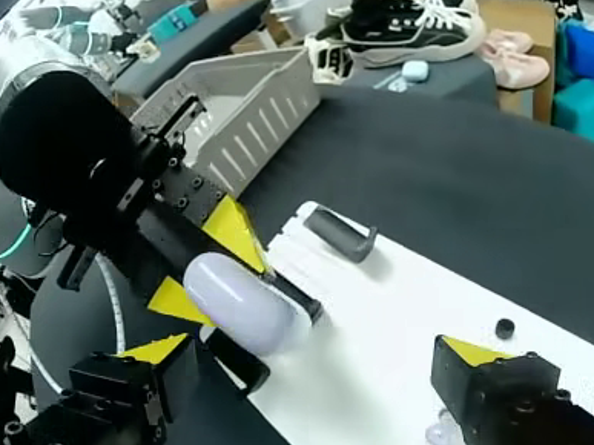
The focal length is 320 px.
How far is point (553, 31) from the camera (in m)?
0.65
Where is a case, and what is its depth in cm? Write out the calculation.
Location: (240, 304)
Opposite edges: (224, 331), (261, 279)
Size in the image = sqrt((261 - 224)**2 + (331 - 279)**2) = 64 px
Actual size ~ 2.3 cm
Depth = focal length * actual size / size in the image = 320 * 2.3 / 64 = 11.5 cm
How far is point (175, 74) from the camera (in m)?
1.07
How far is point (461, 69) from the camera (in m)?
0.52
